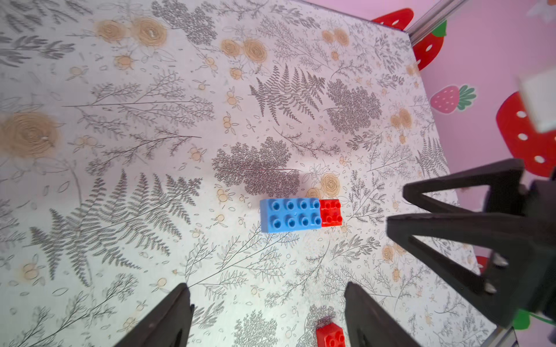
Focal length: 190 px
Prompt: Distance the end effector must still advance to draw even with the blue toy block at x=301, y=215? Tell me briefly.
Response: 10.4 cm from the fingertips.

Prompt: Would you say the blue toy block at x=301, y=215 is left or right of the gripper? Tell me briefly.
Response: Right, no doubt.

